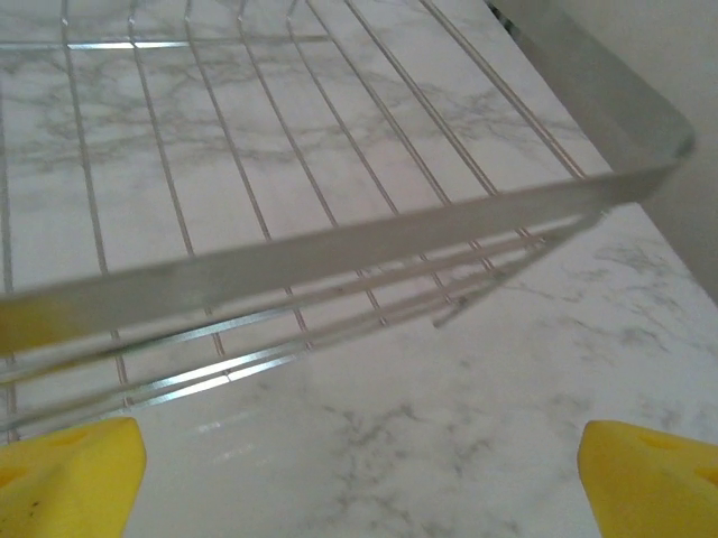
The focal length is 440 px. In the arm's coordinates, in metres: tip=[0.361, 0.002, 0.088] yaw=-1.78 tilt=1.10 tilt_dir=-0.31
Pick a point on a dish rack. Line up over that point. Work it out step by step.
Dish rack: pixel (337, 241)
Going straight down, the gripper lands at: (320, 507)
Offset right in the image ≈ -0.011 m (measured parallel to the ground, though from here the point appears right of the landing spot)
Offset up in the image ≈ 0.023 m
Image right, in the arm's axes = (cos(yaw), sin(yaw)) = (cos(-1.78), sin(-1.78)) = (-0.208, -0.978)
Image up, in the arm's axes = (-sin(yaw), cos(yaw)) = (0.978, -0.208)
Move = offset right · image right + offset up · image up = -0.011 · (-0.208, -0.978) + 0.023 · (0.978, -0.208) = (0.025, 0.006) m
New position = tip + move = (0.361, 0.002) + (0.025, 0.006) = (0.386, 0.008) m
Distance to move = √(0.025² + 0.006²) = 0.026 m
Lined up already (within 0.02 m)? 0.026 ≥ 0.02, so no
